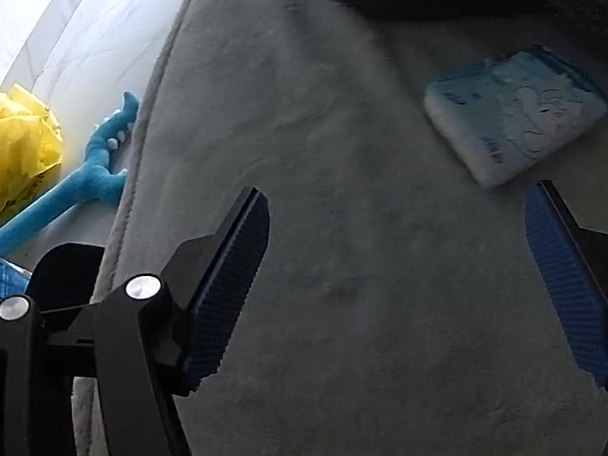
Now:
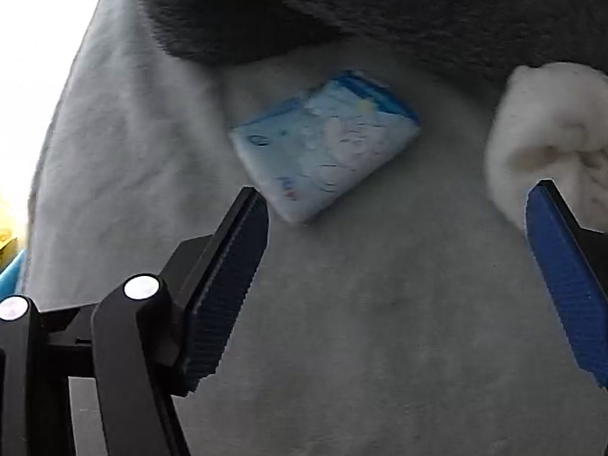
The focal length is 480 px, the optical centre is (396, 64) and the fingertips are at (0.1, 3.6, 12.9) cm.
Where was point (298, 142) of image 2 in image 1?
[494, 106]
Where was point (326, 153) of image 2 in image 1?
[528, 120]
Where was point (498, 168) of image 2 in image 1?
out of view
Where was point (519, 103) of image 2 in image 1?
out of view
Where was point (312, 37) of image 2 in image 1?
[489, 9]
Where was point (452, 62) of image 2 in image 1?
out of view
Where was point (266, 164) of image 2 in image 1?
[467, 122]
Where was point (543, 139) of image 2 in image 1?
out of view
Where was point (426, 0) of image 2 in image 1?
out of view
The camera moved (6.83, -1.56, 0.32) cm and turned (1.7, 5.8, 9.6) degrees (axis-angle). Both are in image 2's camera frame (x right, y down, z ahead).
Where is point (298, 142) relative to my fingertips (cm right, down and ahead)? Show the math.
Match in image 1: (494, 106)
Lens distortion: small
With the camera's turn undone = (494, 106) rotated by (-1.7, -5.8, -9.6) degrees = (451, 107)
Parallax in x = 451 − 298 = 153 px
Pixels from centre = 451 − 396 = 55 px
Depth = (focal length × move right − pixels from centre × move ahead) ÷ parallax = (480 × 6.83 − 55 × 0.32) ÷ 153 = (3278.4 − 17.6) ÷ 153 = 3260.8 ÷ 153 = 21.3 cm
Right of the camera ≈ -4.5 cm
Down from the camera ≈ 3.5 cm
From the fingertips = (right, down, depth) − fingertips = (-4.5, 3.5, 21.3) − (0.1, 3.6, 12.9) = (-4.6, -0.1, 8.4) cm
If I closed now, would that point be between the fingertips? no
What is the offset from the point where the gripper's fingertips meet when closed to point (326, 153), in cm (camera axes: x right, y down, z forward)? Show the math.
Match in image 1: (528, 120)
Lens distortion: small
With the camera's turn undone = (528, 120) rotated by (-1.7, -5.8, -9.6) degrees = (486, 115)
Parallax in x = 486 − 326 = 160 px
Pixels from centre = 486 − 396 = 90 px
Depth = (focal length × move right − pixels from centre × move ahead) ÷ parallax = (480 × 6.83 − 90 × 0.32) ÷ 160 = (3278.4 − 28.8) ÷ 160 = 3249.6 ÷ 160 = 20.3 cm
Right of the camera = (x − centre x) × depth ÷ focal length = (326 − 396) × 20.3 ÷ 480 = -3.0 cm
Down from the camera = (y − centre y) × depth ÷ focal length = (153 − 64) × 20.3 ÷ 480 = 3.8 cm
From the fingertips = (right, down, depth) − fingertips = (-3.0, 3.8, 20.3) − (0.1, 3.6, 12.9) = (-3.1, 0.2, 7.4) cm
If I closed now, would that point be between the fingertips? no
